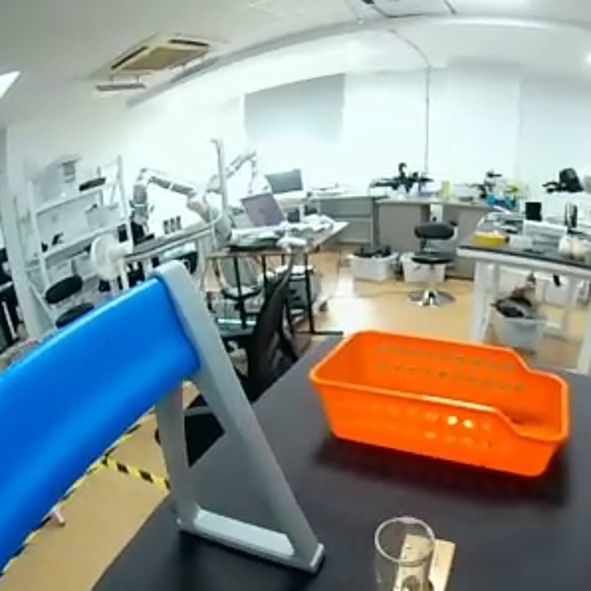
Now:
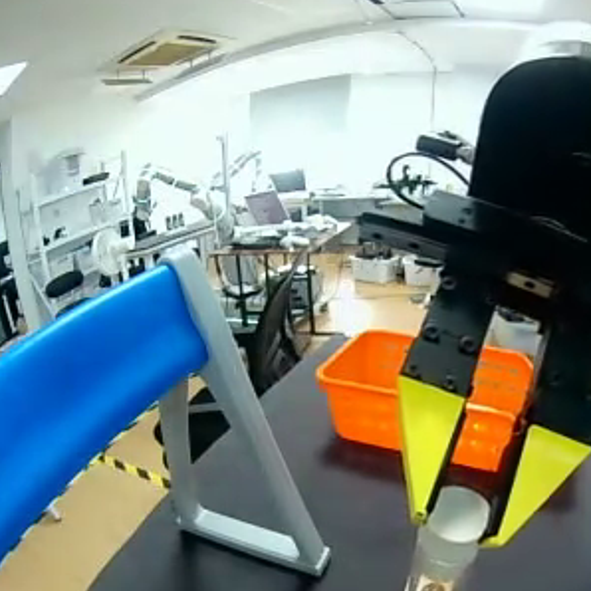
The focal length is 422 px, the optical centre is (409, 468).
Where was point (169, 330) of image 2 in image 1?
[161, 341]
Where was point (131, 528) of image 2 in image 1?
[135, 530]
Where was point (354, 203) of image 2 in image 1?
[351, 201]
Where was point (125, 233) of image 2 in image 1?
[124, 237]
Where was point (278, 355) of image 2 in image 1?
[277, 356]
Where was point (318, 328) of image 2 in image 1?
[317, 327]
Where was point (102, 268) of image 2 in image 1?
[100, 273]
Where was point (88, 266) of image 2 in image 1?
[87, 271]
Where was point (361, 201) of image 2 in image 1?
[359, 199]
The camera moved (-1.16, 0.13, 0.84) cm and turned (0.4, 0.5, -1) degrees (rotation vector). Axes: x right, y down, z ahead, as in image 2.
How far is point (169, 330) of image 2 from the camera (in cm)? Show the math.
Same point in image 1: (161, 341)
Lens distortion: too large to triangulate
Depth ≈ 20.1 cm
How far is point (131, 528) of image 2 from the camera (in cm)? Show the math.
Same point in image 1: (135, 530)
Lens distortion: too large to triangulate
Depth ≈ 134.7 cm
